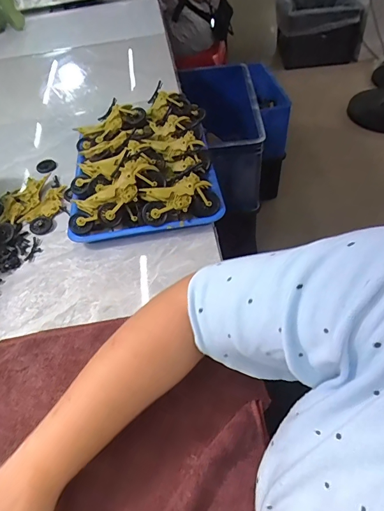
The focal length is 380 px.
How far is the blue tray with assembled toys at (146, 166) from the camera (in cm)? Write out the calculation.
Endpoints: (70, 206), (225, 206)
Real size ≈ 27.7 cm
Apparent size = 225 - 70 = 155 px
Distance from the camera = focal length × real size / apparent size = 380 × 27.7 / 155 = 67.9 cm
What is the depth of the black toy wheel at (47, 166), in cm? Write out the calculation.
Endpoints: (36, 170), (56, 163)
Real size ≈ 4.3 cm
Apparent size = √((56 - 36)² + (170 - 163)²) = 21 px
Distance from the camera = focal length × real size / apparent size = 380 × 4.3 / 21 = 77.8 cm
